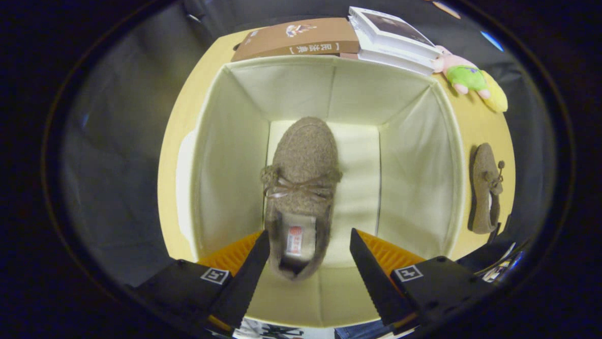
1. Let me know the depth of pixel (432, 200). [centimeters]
11.6 cm
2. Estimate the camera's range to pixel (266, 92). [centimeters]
16.6 cm
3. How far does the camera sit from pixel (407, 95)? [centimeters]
13.6 cm
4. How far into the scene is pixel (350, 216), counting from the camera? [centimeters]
23.3 cm
